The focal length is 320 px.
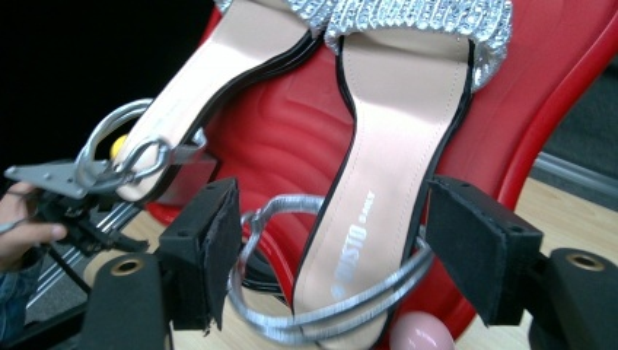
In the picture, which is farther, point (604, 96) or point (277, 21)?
point (604, 96)

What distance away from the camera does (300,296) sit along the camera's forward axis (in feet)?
0.539

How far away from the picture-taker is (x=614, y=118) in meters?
1.234

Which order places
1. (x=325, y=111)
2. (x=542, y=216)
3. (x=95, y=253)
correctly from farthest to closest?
(x=542, y=216) → (x=95, y=253) → (x=325, y=111)

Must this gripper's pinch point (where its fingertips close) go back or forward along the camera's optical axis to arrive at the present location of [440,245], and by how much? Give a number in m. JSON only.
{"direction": "back", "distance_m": 0.020}

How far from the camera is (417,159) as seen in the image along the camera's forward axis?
0.556 ft

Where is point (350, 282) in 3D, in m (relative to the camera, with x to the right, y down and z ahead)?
(0.021, 0.053, 0.157)

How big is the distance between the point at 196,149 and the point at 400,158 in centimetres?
13.5

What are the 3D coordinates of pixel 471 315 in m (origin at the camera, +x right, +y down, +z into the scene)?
(0.086, 0.075, 0.167)

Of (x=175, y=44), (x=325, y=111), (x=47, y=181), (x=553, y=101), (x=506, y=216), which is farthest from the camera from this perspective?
(x=175, y=44)

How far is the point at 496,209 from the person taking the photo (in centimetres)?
7.6

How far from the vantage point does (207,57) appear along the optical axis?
237 millimetres

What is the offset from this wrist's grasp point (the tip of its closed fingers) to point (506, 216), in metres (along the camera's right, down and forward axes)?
(0.037, 0.003, -0.040)

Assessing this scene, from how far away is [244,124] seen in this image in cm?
24.5

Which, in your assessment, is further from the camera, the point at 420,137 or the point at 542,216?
the point at 542,216

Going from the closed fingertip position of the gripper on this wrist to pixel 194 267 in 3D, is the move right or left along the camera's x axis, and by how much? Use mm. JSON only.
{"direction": "left", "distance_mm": 33}

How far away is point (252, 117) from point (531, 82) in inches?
7.15

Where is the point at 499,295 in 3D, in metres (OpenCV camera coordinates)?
(0.042, 0.026, 0.068)

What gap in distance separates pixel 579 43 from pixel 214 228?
0.217 m

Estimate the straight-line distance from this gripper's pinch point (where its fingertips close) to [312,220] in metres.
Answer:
0.106

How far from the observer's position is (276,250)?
0.699 ft

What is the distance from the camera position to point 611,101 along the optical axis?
1.277m

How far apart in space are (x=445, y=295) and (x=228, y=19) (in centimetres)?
24.0

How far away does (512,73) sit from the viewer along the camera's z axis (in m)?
0.185

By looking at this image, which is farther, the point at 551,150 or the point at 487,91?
the point at 551,150

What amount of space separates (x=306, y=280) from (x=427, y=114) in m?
0.114
